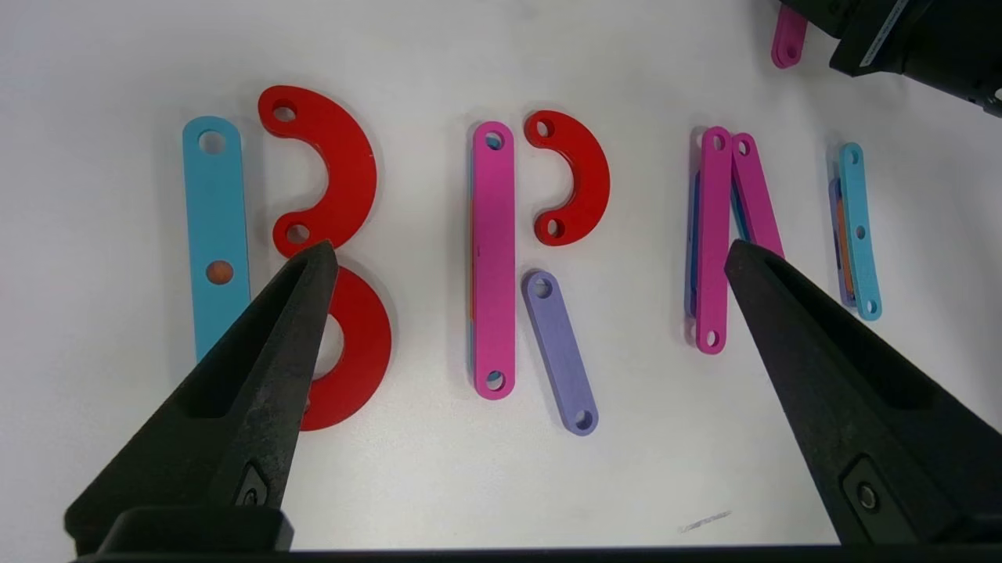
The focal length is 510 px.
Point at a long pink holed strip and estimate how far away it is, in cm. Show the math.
Position in the image: (495, 286)
Opposite edges: (494, 122), (494, 399)
Apparent size = 399 - 122 = 277 px
Physical size ≈ 13.0 cm
Distance from the camera = focal length · physical size / apparent size = 510 · 13.0 / 277 = 23.9 cm
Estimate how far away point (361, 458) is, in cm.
22.4
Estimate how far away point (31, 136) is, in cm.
18.3
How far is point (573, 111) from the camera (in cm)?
26.8
